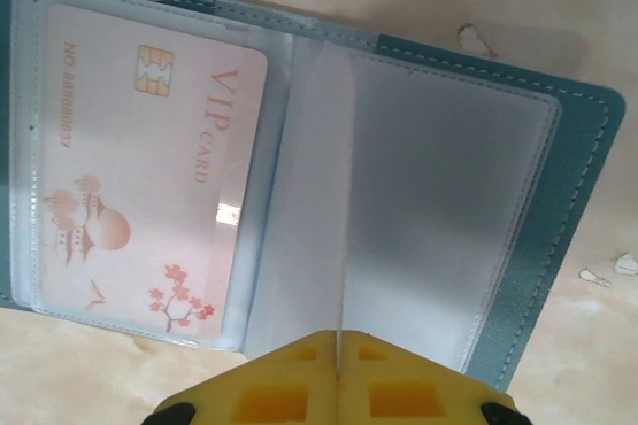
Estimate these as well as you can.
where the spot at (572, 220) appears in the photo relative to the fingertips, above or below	above
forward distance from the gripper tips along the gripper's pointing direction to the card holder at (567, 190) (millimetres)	37
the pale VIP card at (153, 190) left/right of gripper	left
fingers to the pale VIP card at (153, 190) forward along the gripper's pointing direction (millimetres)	40
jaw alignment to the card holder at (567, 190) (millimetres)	60 to the right and 19 up
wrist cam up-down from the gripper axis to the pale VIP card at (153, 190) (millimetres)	18 up
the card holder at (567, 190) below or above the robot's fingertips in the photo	above
